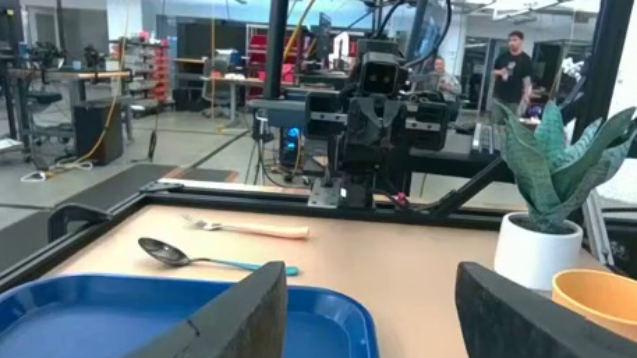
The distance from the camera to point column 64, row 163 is 4.320 meters.
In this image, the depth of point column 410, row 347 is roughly 0.436 meters.
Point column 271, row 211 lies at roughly 0.798 meters from the camera.
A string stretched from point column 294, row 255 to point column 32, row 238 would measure 2.688 meters.
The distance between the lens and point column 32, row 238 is 2.718 meters.
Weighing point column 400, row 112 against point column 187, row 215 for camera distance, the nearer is point column 400, row 112.
